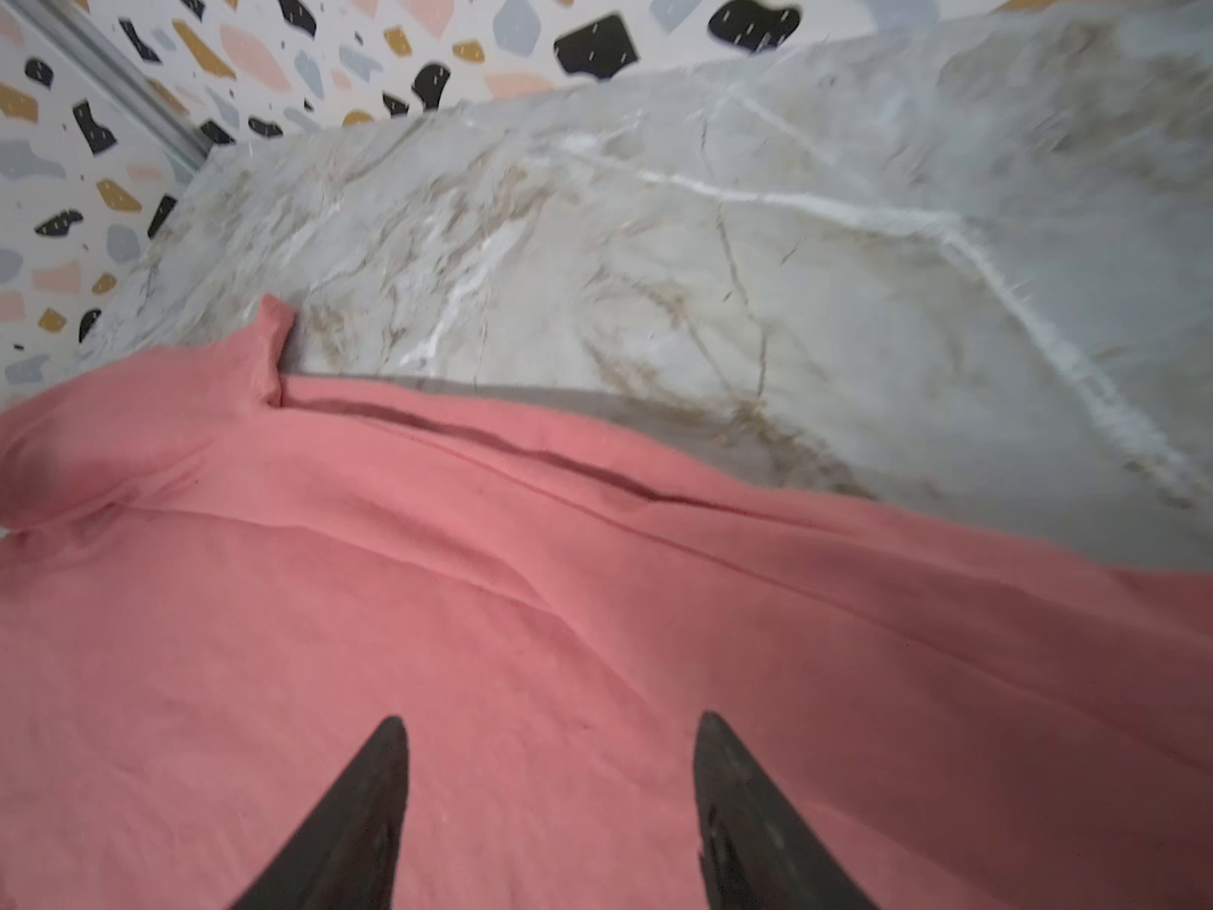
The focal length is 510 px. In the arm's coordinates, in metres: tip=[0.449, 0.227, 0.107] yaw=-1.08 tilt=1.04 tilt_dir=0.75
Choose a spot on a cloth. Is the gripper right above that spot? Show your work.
Cloth: pixel (282, 560)
Going straight down, the gripper lands at: (658, 748)
Offset right in the picture: about -0.191 m
Offset up in the picture: about 0.085 m
Picture right, in the arm's axes = (cos(yaw), sin(yaw)) = (cos(-1.08), sin(-1.08)) = (0.471, -0.882)
Picture up, in the arm's axes = (-sin(yaw), cos(yaw)) = (0.882, 0.471)
Move = offset right * picture right + offset up * picture up = -0.191 * (0.471, -0.882) + 0.085 * (0.882, 0.471) = (-0.015, 0.208) m
New position = tip + move = (0.449, 0.227) + (-0.015, 0.208) = (0.434, 0.435) m
Length of the move = sqrt((-0.015)^2 + 0.208^2) = 0.209 m
Lined up (within 0.02 m)? 0.209 >= 0.02, so no
